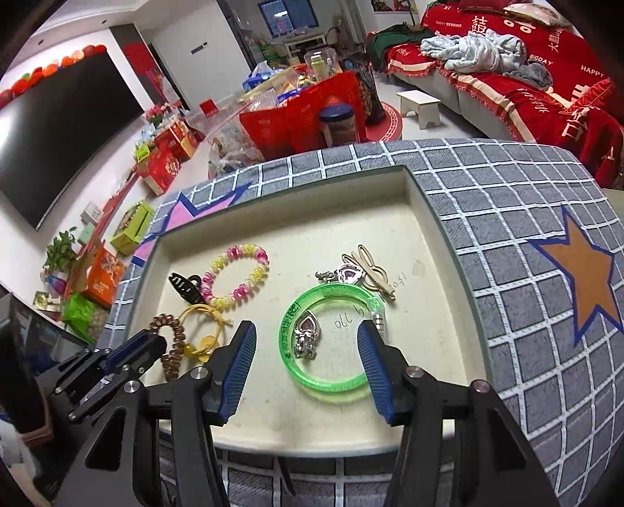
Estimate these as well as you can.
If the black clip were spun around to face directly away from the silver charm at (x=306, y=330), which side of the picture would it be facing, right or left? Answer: Left
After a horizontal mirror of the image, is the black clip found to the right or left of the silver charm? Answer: Right
